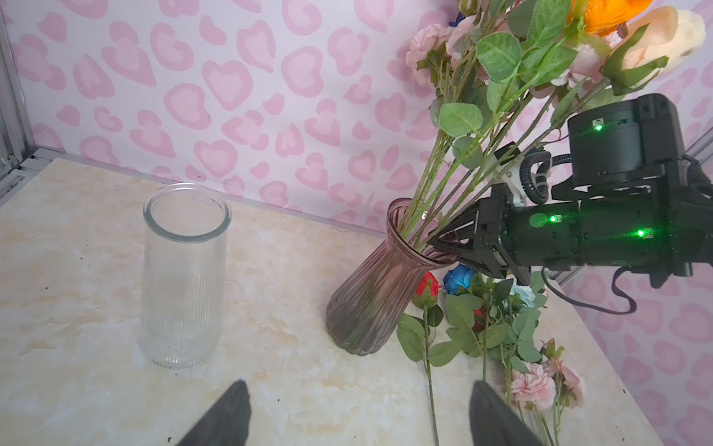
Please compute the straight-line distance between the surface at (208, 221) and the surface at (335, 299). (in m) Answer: 0.236 meters
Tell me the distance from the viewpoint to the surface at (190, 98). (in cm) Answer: 50.0 centimeters
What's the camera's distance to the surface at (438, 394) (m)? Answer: 0.469 meters
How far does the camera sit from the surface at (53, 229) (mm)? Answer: 418 millimeters
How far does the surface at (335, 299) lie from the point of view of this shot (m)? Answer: 0.470 meters
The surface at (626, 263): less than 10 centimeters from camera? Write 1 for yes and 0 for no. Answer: 0
